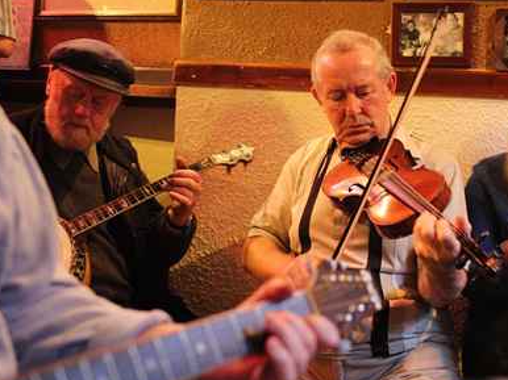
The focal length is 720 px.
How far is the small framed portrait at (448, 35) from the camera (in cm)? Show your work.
Opposite edges: (391, 34), (472, 34)
Real span: about 25.5 cm
Span in pixels = 472 - 391 = 81 px
Depth = focal length * real span / span in pixels = 720 * 25.5 / 81 = 226.7 cm
